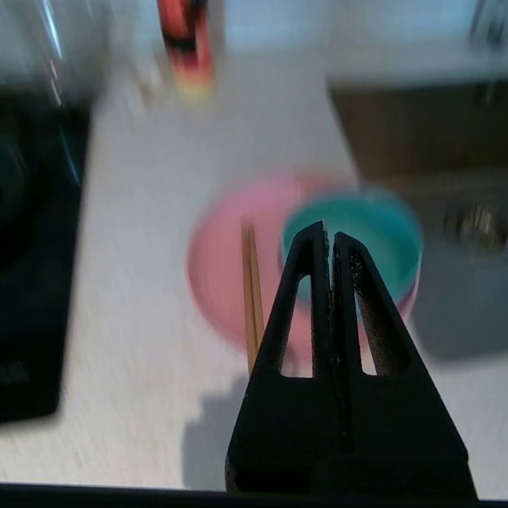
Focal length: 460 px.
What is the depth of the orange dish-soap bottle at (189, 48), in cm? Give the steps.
Real size: about 5.0 cm
Edges: (166, 51), (209, 46)
Size in pixels = sqrt((209 - 166)^2 + (51 - 46)^2) = 43 px
Depth = focal length * real size / size in pixels = 460 * 5.0 / 43 = 53.5 cm
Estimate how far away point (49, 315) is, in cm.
40.6
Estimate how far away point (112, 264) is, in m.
0.44
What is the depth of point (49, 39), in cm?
55.3
